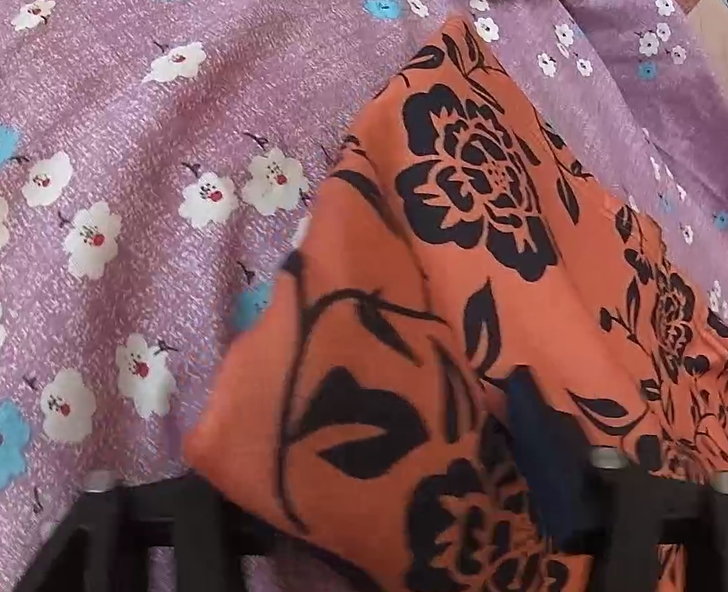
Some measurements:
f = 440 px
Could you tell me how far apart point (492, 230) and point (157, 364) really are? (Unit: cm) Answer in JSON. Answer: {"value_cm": 11.1}
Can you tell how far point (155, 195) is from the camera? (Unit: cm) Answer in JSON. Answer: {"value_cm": 11.7}
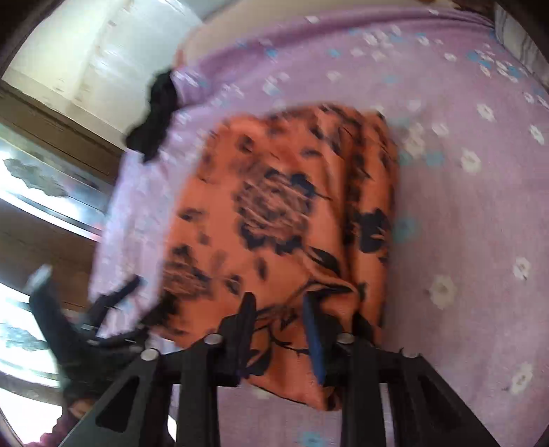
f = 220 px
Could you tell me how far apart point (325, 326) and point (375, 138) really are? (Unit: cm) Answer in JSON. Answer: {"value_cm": 12.5}
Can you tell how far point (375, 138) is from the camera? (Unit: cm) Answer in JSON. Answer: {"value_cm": 13.1}
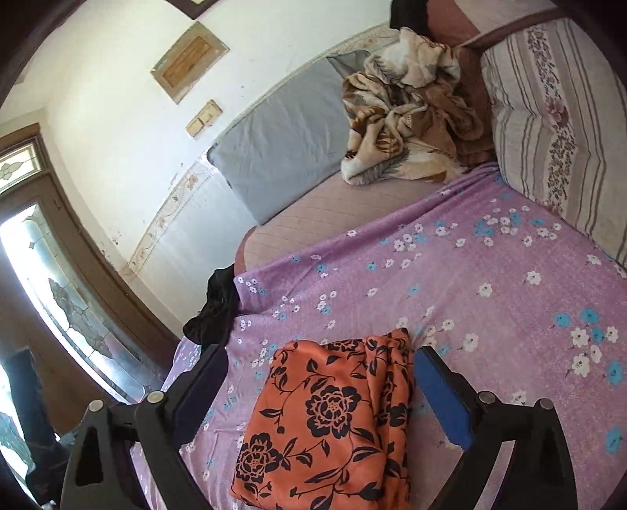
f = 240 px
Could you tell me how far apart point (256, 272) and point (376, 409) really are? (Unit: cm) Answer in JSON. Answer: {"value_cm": 56.0}
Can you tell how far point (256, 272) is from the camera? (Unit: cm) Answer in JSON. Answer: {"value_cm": 69.7}
